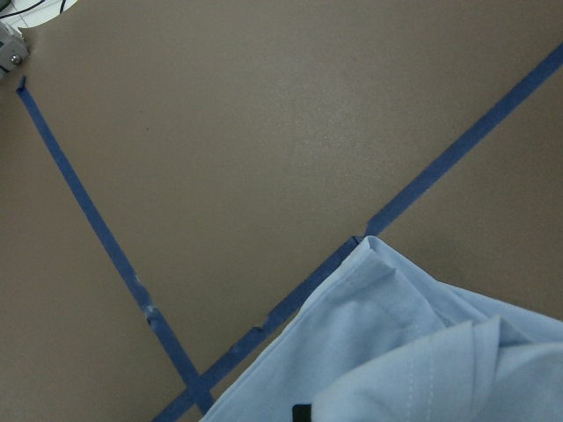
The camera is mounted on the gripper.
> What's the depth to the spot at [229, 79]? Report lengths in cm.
Depth: 31.9 centimeters.
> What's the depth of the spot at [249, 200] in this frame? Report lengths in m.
It's about 0.271 meters away.
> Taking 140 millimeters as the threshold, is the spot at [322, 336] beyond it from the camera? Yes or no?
Yes
